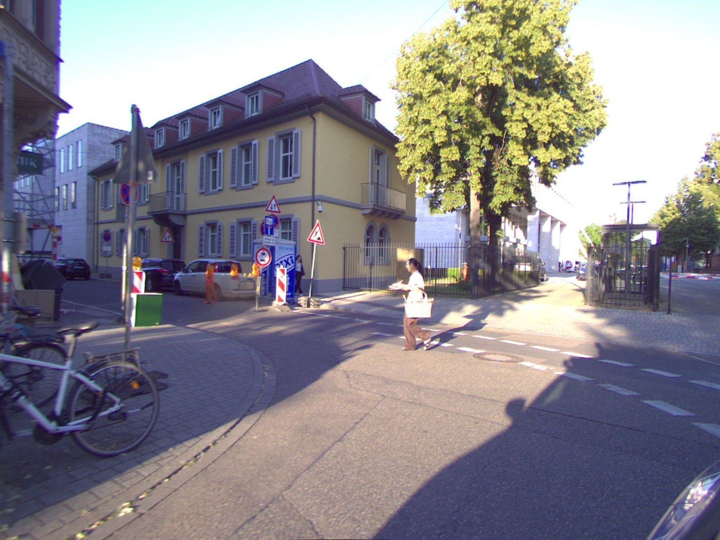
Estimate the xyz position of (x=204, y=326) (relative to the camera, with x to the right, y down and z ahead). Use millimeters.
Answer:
(-3601, 1256, 10165)

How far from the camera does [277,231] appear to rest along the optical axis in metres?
18.4

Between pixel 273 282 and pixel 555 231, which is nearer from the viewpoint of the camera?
pixel 273 282

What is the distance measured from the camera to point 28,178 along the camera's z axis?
13957 millimetres

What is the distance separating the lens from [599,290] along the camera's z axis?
16.6 meters

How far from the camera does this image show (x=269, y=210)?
720 inches

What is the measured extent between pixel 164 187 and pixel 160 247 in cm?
368

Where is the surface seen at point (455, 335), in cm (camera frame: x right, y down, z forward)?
(194, 130, 926)

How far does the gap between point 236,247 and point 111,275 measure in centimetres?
1465

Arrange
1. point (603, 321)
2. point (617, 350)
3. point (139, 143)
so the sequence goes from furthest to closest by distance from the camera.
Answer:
point (603, 321) > point (617, 350) > point (139, 143)

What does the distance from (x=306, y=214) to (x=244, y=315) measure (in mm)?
8404

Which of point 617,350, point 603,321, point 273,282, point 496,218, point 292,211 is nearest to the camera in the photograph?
point 617,350

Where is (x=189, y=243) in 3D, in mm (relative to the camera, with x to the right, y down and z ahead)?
(-10052, -1529, 25941)

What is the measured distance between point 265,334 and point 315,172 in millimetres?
11240

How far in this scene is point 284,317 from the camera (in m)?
11.7

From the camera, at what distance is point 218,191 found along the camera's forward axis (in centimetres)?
2397

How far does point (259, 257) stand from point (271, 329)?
4.52 meters

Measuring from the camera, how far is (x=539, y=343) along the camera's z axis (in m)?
8.90

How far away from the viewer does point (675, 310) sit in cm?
1394

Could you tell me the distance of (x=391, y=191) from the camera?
2499 centimetres

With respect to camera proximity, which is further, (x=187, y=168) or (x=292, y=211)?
(x=187, y=168)

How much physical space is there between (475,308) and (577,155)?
1206 centimetres

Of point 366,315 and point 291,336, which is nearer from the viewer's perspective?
point 291,336
